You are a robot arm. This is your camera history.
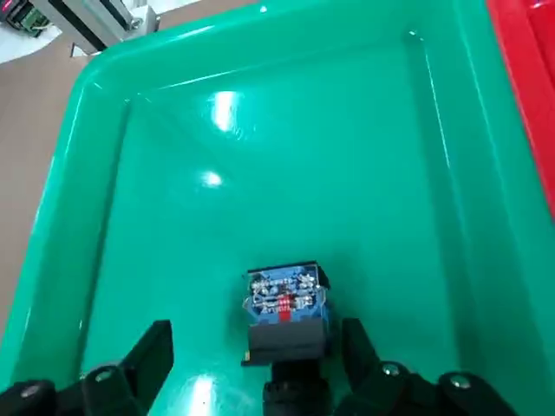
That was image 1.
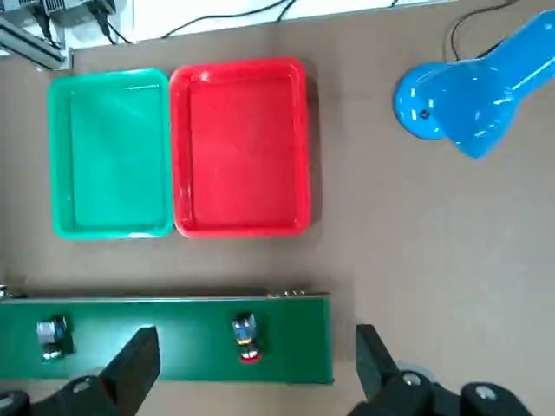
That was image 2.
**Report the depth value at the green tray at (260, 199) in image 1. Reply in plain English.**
Close to 0.20 metres.

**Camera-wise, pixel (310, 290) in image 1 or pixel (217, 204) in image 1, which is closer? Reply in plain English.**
pixel (310, 290) in image 1

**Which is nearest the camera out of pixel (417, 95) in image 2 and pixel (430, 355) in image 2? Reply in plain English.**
It's pixel (417, 95) in image 2.

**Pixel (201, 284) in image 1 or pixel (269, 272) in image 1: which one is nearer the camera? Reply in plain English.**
Pixel (269, 272) in image 1, it seems.

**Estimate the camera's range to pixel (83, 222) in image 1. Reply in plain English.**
About 0.22 metres.

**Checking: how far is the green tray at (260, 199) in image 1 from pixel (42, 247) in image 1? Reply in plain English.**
Somewhere around 0.13 metres.

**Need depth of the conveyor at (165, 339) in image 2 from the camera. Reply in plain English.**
Approximately 0.62 metres.

